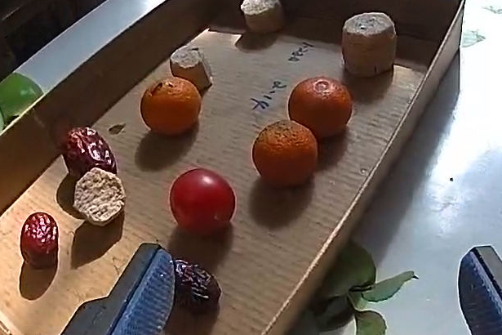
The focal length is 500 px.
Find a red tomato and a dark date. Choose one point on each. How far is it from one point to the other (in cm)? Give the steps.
Red tomato: at (202, 202), depth ≈ 21.3 cm
Dark date: at (195, 283), depth ≈ 19.1 cm
Difference in the image plane ≈ 3.0 cm
Depth difference = 21.3 - 19.1 = 2.2 cm
Straight-line distance = sqrt(difference in the image plane^2 + depth difference^2) = sqrt(3.0^2 + 2.2^2) = 3.7 cm
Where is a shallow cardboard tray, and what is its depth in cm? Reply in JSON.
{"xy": [427, 78], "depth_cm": 24.4}
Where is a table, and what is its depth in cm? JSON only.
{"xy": [485, 193], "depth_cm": 22.7}
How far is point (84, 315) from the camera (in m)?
0.085
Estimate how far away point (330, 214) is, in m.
0.229
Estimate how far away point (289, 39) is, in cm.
34.6
